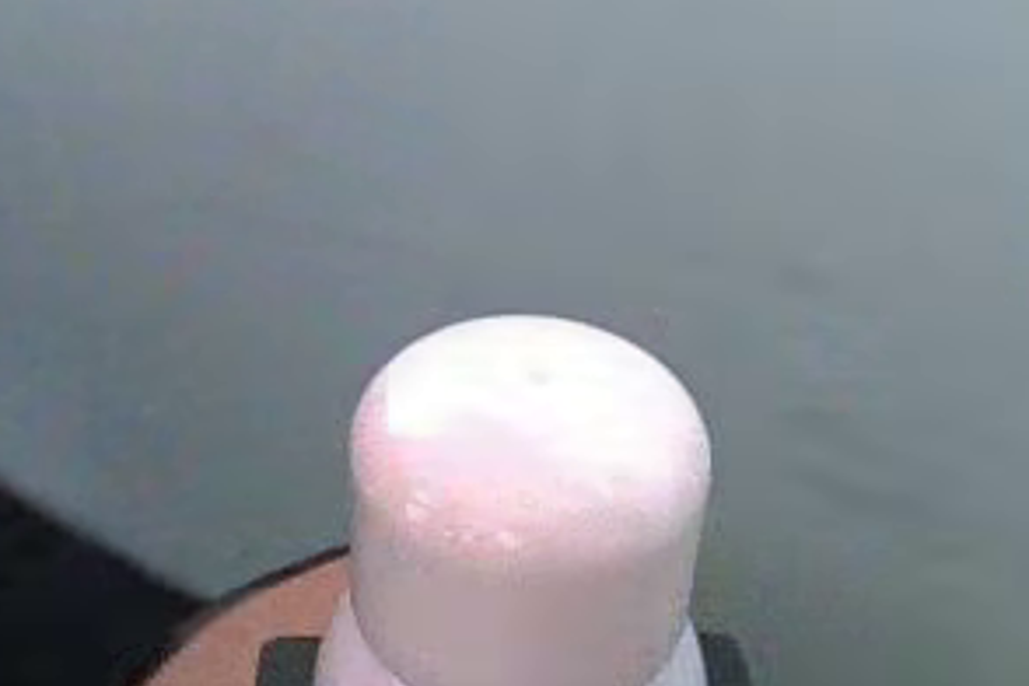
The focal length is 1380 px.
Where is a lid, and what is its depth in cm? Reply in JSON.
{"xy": [526, 453], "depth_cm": 12.0}
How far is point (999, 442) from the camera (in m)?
0.374
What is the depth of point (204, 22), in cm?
53.6
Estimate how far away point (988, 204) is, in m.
0.364
